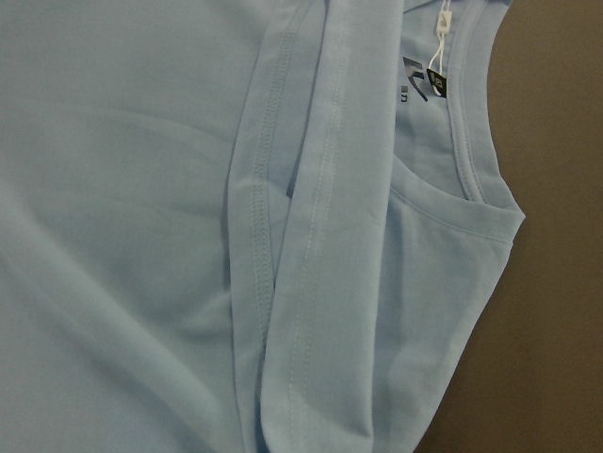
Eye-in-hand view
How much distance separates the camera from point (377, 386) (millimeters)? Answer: 202 mm
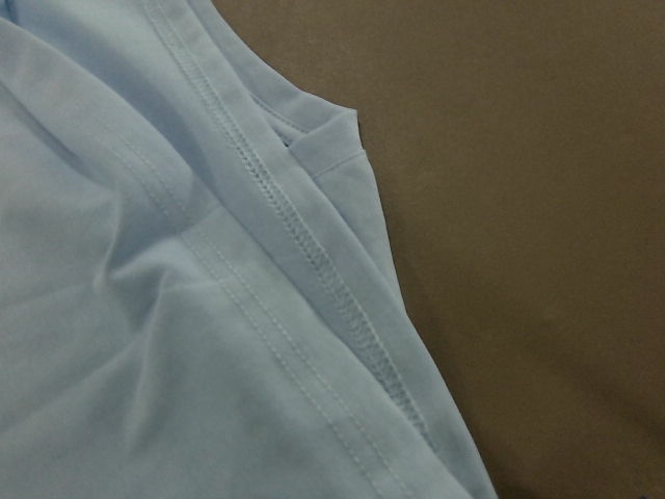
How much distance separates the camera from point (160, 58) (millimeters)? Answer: 219 mm
